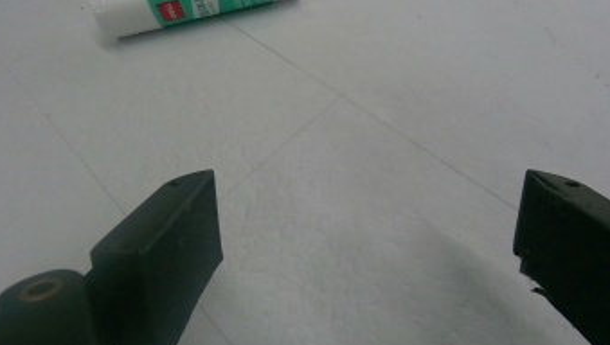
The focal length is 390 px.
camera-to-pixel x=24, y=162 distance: 16.8 cm.
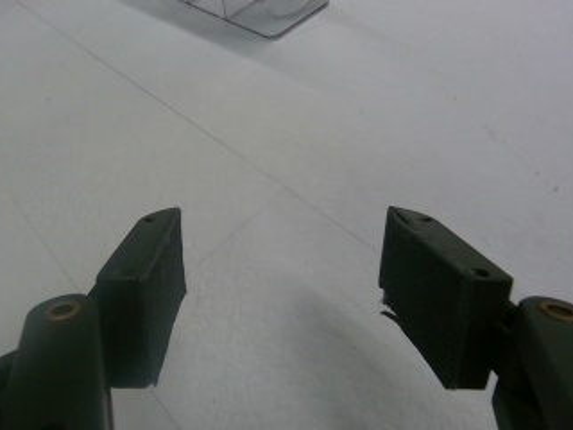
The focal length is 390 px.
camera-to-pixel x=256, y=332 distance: 13.8 cm.
